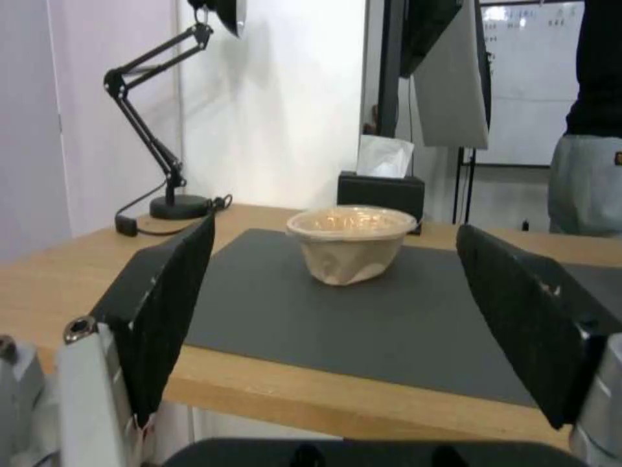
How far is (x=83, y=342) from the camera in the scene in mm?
67

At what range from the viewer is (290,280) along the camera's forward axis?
0.480m

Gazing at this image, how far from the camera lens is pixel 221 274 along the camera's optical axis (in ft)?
1.601

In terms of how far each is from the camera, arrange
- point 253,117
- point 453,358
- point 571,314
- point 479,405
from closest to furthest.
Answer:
point 571,314 < point 479,405 < point 453,358 < point 253,117

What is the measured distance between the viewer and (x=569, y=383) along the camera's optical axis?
7.7cm

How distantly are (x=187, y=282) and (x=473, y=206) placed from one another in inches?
122.92

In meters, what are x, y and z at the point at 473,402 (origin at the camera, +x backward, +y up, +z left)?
(-0.278, -0.111, -0.145)

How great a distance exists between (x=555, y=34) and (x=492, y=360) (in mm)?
2814

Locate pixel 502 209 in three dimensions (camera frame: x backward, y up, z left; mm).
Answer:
(-2776, 176, -1703)

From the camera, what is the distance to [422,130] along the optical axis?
6.876ft

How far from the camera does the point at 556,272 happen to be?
3.55 inches

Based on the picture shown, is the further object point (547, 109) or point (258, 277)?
point (547, 109)

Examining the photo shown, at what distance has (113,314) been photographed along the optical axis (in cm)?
7.5

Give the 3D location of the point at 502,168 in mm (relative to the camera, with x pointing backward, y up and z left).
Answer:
(-2632, 425, -1616)

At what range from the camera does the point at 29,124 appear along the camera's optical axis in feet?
2.899

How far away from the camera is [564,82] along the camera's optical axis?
7.637 ft

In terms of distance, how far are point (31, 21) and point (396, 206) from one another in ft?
3.506

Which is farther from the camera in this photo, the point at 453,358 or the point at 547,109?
the point at 547,109

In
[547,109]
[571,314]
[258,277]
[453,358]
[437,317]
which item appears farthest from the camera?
[547,109]

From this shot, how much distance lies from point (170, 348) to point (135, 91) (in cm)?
100.9

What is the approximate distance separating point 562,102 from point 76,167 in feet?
9.972

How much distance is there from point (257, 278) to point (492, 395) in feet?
1.050
